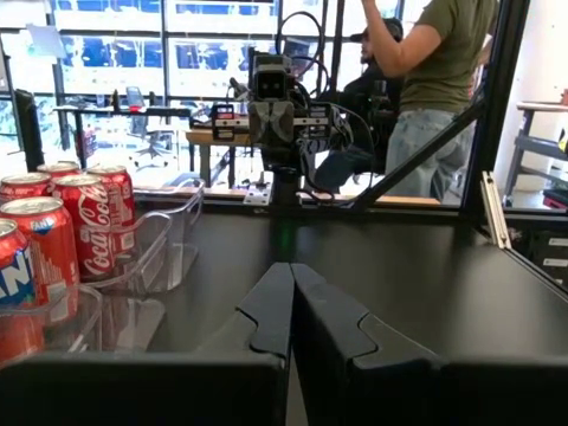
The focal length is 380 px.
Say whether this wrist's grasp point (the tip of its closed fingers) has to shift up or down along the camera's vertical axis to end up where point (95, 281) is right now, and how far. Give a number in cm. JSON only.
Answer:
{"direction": "down", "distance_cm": 6.5}

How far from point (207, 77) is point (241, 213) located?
325.5cm

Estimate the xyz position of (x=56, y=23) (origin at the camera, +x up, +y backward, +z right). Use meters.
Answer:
(1.796, -3.448, -2.153)

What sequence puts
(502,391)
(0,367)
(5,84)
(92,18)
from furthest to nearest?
(92,18) > (5,84) > (0,367) > (502,391)

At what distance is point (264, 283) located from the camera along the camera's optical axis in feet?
0.29

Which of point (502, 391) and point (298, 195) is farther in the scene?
point (298, 195)

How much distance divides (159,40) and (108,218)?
360.2 centimetres

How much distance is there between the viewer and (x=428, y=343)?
391 mm

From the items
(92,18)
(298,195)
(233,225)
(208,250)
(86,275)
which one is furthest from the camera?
(92,18)

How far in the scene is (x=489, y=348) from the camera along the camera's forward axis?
389 millimetres

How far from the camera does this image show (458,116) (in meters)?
0.73

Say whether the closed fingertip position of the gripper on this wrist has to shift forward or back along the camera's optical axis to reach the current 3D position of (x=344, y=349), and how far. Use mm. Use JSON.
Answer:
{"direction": "back", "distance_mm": 47}

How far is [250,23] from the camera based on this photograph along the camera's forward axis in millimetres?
3479

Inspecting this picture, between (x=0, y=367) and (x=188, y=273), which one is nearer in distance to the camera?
(x=0, y=367)

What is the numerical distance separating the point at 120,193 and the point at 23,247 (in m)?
0.19

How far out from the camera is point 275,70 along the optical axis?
1.882ft

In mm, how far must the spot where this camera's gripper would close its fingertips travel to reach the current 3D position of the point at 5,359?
314

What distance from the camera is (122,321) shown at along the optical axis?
39.5 cm

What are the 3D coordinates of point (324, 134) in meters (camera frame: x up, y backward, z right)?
(0.123, -0.610, 0.062)

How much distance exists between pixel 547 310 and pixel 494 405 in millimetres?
517

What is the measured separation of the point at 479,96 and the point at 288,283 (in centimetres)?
76.2

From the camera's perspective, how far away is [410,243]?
62.9 centimetres

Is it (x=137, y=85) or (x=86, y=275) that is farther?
(x=137, y=85)

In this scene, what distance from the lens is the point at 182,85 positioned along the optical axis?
3.66 meters

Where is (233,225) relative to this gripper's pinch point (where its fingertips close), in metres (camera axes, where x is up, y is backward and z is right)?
(-0.002, -0.557, -0.091)

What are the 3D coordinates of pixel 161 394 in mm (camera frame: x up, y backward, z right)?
(-17, -34, -11)

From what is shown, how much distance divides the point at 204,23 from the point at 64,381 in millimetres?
3940
